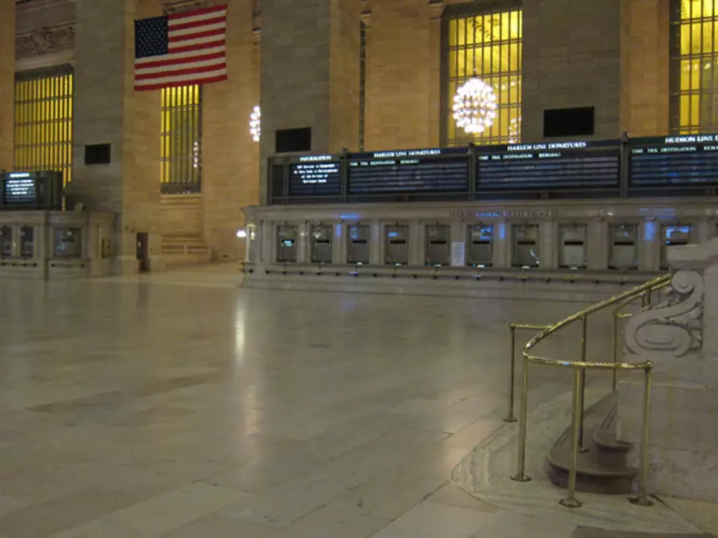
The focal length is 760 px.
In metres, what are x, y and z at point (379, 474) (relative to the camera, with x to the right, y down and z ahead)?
(0.13, 1.26, 4.67)

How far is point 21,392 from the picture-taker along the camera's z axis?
6956 millimetres

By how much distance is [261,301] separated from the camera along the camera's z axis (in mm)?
17548

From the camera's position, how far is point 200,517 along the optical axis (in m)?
3.88

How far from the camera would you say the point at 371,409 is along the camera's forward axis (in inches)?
254

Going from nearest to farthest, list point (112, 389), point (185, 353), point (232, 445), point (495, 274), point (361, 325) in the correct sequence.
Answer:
point (232, 445), point (112, 389), point (185, 353), point (361, 325), point (495, 274)

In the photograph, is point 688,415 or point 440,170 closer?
point 688,415

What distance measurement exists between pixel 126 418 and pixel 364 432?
1908 millimetres

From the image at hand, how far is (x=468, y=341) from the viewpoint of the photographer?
1087cm

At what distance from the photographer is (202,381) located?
7600mm

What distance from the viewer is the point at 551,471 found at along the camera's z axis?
4808mm

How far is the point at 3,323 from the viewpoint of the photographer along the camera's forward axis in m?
12.6

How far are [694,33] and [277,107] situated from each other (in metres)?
18.2

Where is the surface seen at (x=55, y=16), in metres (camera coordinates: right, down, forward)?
(-17.29, -14.38, 43.71)

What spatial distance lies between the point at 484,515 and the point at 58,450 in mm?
2872

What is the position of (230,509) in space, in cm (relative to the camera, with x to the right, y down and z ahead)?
(-67, 126, 401)

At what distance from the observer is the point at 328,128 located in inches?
905

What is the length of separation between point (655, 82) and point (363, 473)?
29718mm

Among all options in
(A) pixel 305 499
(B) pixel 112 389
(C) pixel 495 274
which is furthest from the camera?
(C) pixel 495 274

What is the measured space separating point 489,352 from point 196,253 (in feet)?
95.2

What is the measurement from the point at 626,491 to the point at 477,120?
2420cm

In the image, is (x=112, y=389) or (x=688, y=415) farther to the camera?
(x=112, y=389)

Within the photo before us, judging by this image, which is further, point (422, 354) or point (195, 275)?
point (195, 275)
